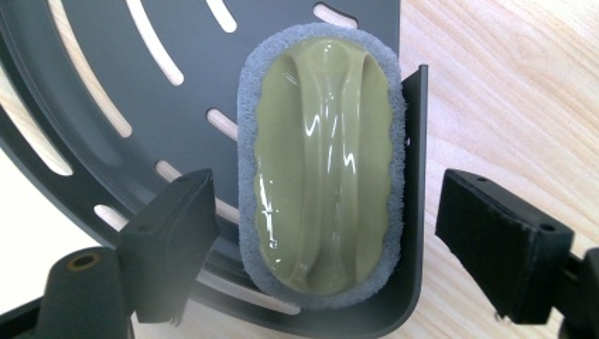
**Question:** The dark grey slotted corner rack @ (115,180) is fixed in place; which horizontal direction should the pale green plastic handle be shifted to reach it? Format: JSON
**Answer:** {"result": "left"}

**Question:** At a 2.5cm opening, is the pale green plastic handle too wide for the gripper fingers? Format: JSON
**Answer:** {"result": true}

